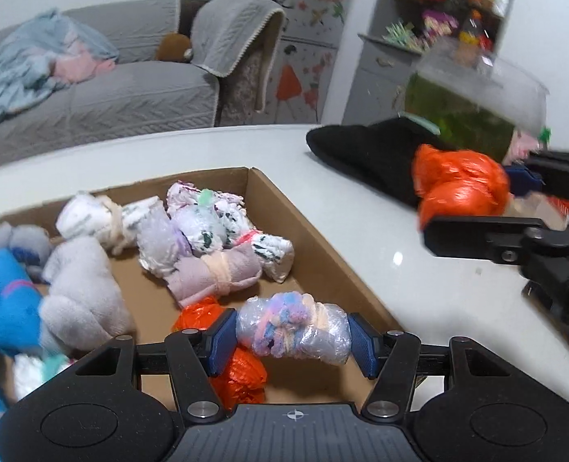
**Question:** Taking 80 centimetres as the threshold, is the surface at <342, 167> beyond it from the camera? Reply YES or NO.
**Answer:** NO

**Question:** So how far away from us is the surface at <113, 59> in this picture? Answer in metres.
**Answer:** 1.125 metres

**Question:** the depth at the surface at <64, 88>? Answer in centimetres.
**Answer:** 85.1 centimetres

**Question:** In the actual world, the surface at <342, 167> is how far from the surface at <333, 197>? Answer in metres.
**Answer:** 0.062 metres

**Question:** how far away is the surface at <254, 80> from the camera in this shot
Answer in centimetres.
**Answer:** 113.2 centimetres

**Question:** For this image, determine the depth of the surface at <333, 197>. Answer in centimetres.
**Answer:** 36.4 centimetres

